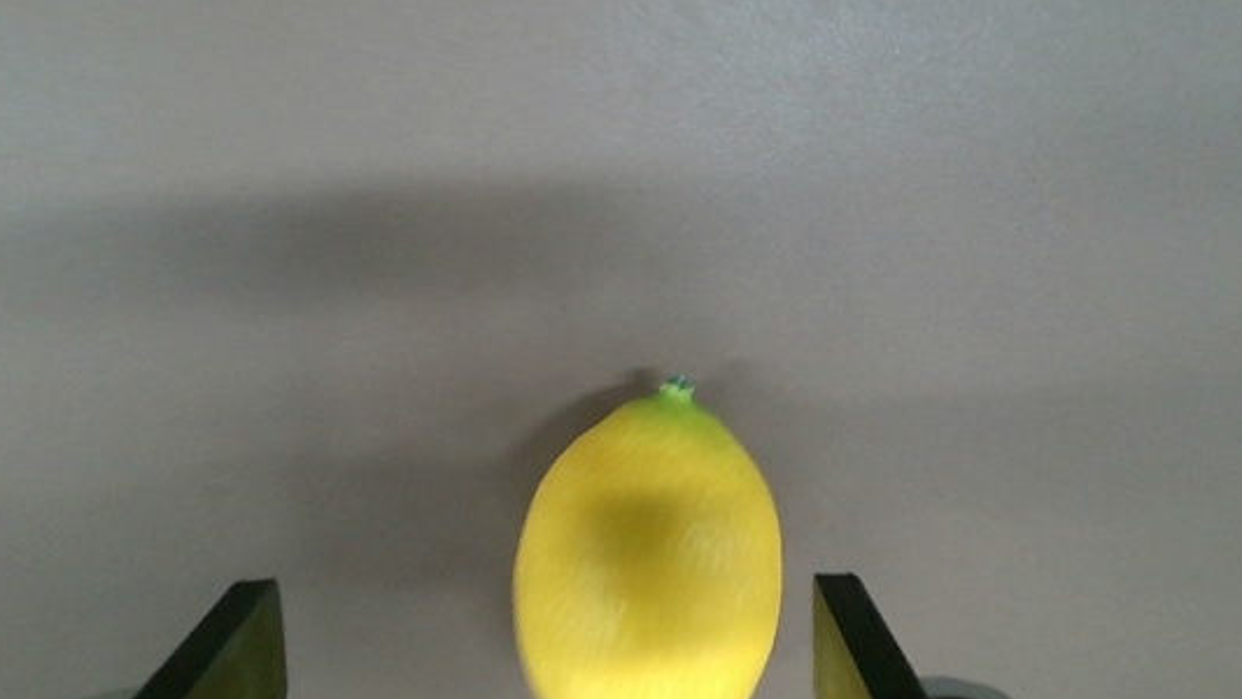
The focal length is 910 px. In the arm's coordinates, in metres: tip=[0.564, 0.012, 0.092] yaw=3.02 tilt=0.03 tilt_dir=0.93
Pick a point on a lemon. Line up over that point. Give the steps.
Lemon: pixel (646, 560)
Where the gripper would land: (566, 470)
Gap right in the image ≈ 0.019 m
Gap up in the image ≈ -0.015 m
Image right, in the arm's axes = (cos(yaw), sin(yaw)) = (cos(3.02), sin(3.02)) = (-0.993, 0.121)
Image up, in the arm's axes = (-sin(yaw), cos(yaw)) = (-0.121, -0.993)
Move = gap right · image right + gap up · image up = 0.019 · (-0.993, 0.121) + (-0.015) · (-0.121, -0.993) = (-0.017, 0.017) m
New position = tip + move = (0.564, 0.012) + (-0.017, 0.017) = (0.547, 0.029) m
Length of the move = √((-0.017)² + 0.017²) = 0.024 m
Lined up to begin with (within 0.02 m)? 0.024 ≥ 0.02, so no
